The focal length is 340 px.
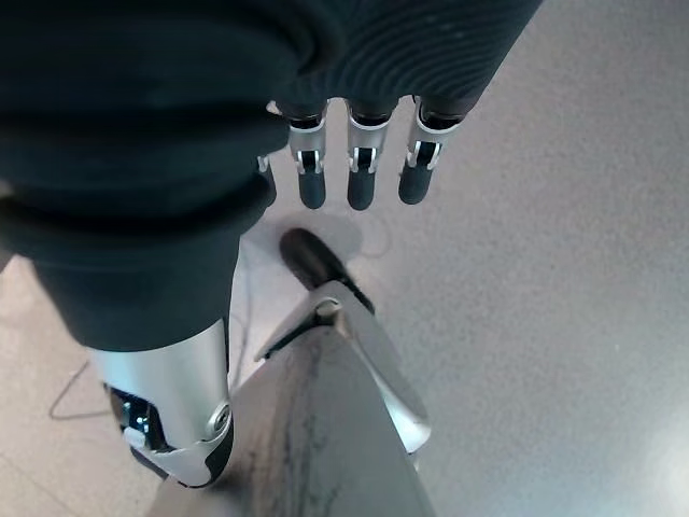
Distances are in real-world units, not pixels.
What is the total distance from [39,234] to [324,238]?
50.8 cm

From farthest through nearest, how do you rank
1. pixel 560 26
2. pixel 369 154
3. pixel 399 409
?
pixel 560 26 → pixel 399 409 → pixel 369 154

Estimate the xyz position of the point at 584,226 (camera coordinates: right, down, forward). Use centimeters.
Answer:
(40.2, -7.4, 53.6)

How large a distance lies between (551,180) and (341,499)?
590 millimetres

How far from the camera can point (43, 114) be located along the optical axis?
0.05 m

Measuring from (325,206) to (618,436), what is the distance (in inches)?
23.33

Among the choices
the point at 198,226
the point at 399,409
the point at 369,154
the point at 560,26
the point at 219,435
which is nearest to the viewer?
the point at 198,226

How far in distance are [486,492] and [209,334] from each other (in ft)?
2.07

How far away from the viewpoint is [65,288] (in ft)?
0.23

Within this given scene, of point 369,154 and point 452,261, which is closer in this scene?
point 369,154

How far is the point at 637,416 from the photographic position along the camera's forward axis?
534 millimetres

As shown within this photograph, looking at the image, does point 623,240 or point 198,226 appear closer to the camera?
point 198,226

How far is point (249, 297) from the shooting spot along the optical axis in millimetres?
571

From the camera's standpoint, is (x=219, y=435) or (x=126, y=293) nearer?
(x=126, y=293)

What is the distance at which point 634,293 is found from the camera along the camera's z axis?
0.53m

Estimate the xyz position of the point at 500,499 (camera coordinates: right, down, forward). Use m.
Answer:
(0.276, 0.361, 0.547)

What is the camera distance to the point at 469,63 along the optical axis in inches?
3.22

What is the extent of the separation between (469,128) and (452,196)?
0.11 meters

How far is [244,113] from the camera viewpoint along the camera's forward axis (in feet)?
0.21

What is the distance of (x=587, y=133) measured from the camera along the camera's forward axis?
0.53 meters

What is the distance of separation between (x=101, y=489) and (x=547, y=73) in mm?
1000

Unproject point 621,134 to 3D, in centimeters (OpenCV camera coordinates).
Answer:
(45.8, -21.8, 52.9)

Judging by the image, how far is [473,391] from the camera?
1.803 ft
